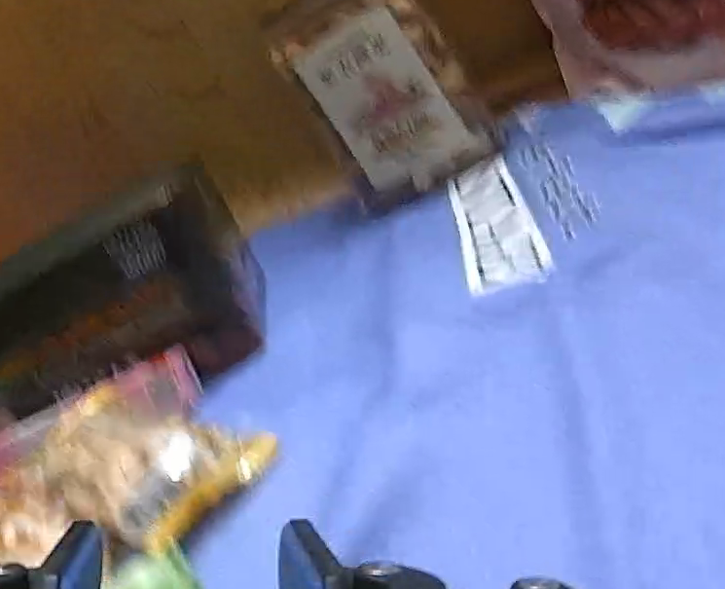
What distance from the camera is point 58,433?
0.898 feet

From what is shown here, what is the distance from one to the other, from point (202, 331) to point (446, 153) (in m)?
0.17

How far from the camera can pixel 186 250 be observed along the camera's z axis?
310mm

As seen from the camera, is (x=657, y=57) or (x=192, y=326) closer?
(x=192, y=326)

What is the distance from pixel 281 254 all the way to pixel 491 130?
15.1cm

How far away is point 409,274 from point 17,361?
18.8 centimetres

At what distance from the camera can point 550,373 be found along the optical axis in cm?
21.6

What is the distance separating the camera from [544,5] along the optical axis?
1.366 feet

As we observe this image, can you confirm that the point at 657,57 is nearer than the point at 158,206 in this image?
No

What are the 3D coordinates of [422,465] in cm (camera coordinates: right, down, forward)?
(1.8, 4.8, 20.5)

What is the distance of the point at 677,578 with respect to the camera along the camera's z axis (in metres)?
0.14

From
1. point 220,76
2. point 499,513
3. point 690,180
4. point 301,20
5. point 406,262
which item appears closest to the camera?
point 499,513

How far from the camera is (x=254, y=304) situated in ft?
1.15

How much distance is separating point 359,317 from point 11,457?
174 mm

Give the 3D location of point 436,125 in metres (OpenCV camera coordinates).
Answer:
(0.044, -0.094, 0.398)

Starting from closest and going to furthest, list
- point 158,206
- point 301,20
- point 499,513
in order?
1. point 499,513
2. point 158,206
3. point 301,20

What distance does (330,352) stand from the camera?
29.1 cm

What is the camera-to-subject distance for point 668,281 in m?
0.23

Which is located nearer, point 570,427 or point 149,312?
point 570,427

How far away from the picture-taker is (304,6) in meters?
0.39

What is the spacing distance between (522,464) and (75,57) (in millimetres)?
439

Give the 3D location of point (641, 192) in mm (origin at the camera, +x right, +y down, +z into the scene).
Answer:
(116, -43, 281)
